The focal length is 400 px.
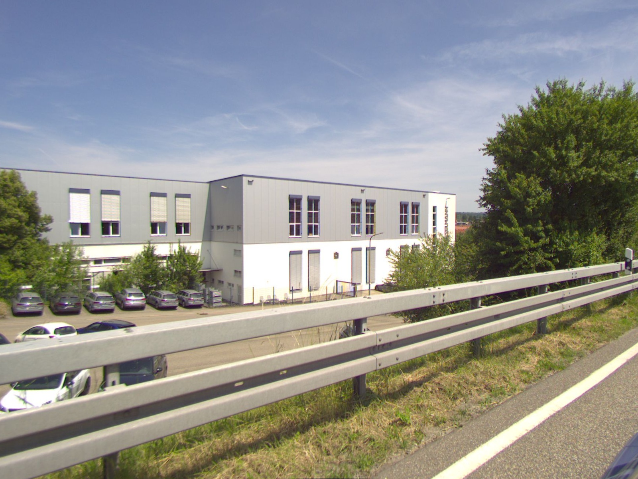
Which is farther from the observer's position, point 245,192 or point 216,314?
point 245,192

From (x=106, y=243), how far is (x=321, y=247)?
2641 cm

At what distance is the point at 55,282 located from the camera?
3555 cm

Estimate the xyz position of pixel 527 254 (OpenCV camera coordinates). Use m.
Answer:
(9.53, 0.65, 17.80)

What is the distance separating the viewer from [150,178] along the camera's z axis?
164ft

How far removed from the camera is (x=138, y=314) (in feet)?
111

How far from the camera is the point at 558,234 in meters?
18.9

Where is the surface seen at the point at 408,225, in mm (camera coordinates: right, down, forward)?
(15087, -2314, 66033)

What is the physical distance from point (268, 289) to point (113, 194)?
69.6ft

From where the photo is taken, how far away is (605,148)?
1782cm

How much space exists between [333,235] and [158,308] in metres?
26.4

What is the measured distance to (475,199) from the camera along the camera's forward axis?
883 inches

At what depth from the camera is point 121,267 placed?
130 feet

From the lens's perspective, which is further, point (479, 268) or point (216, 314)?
point (216, 314)

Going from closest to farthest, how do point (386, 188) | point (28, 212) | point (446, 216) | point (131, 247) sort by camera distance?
1. point (28, 212)
2. point (131, 247)
3. point (386, 188)
4. point (446, 216)

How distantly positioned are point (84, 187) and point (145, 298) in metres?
16.5

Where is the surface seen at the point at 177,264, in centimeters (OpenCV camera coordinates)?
(-1462, 247, 4139)

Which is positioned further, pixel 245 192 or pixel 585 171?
pixel 245 192

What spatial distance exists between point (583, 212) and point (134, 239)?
153ft

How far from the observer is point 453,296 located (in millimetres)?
18790

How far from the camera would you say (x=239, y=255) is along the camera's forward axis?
48175 millimetres

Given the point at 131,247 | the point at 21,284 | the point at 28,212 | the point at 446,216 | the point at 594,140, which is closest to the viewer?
the point at 594,140

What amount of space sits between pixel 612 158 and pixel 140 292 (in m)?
35.4
